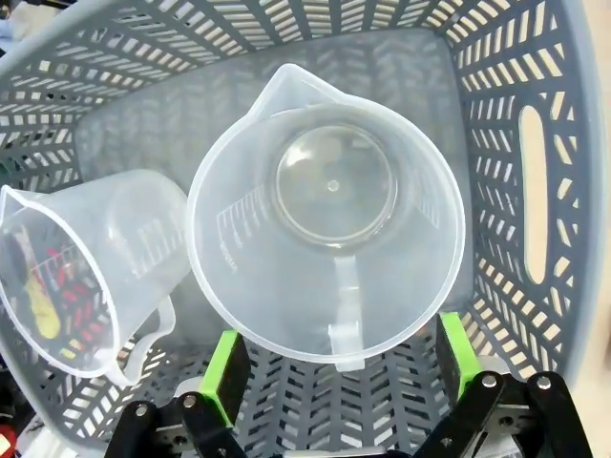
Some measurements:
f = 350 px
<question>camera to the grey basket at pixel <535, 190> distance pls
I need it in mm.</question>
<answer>roughly 137mm</answer>
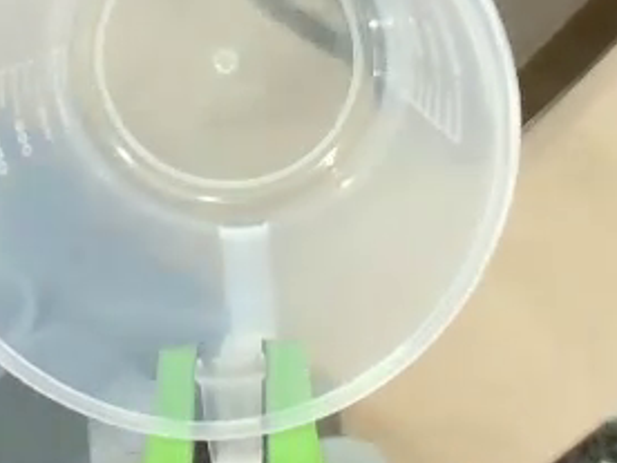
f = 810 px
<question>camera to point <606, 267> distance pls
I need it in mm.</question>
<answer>roughly 487mm</answer>
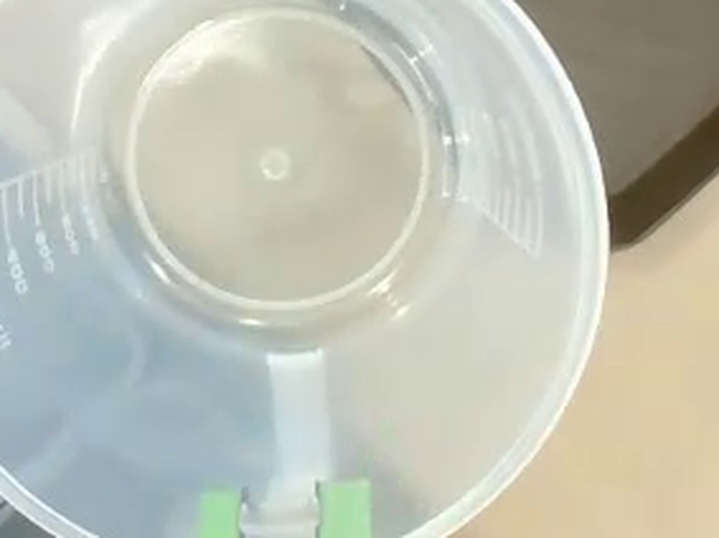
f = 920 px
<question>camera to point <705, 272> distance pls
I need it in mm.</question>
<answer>roughly 494mm</answer>
